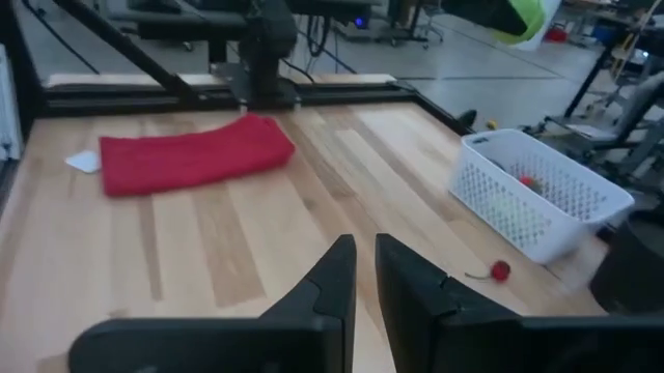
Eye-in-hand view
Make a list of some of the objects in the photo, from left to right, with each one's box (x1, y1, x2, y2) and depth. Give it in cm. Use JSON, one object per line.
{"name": "white card", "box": [65, 150, 100, 173], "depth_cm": 43.9}
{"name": "red cloth", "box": [100, 114, 295, 196], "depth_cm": 49.4}
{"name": "white plastic basket", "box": [450, 130, 634, 264], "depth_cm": 40.2}
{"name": "red cherry", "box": [491, 260, 510, 283], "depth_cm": 38.8}
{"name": "red strawberry", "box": [519, 176, 542, 194], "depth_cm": 52.2}
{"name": "black container", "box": [589, 211, 664, 314], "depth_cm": 35.7}

